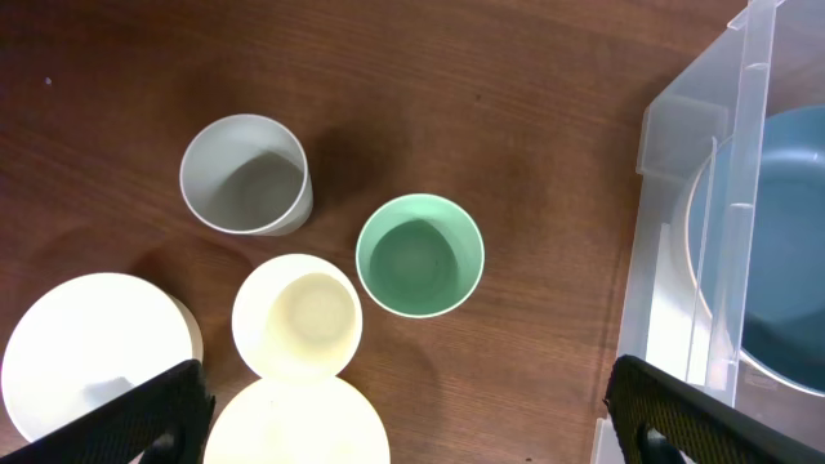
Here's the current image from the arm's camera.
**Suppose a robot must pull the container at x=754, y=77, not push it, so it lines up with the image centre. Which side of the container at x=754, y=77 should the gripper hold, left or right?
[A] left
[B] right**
A

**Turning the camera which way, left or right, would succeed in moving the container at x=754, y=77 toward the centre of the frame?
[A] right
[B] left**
A

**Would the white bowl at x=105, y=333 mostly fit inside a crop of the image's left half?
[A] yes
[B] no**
A

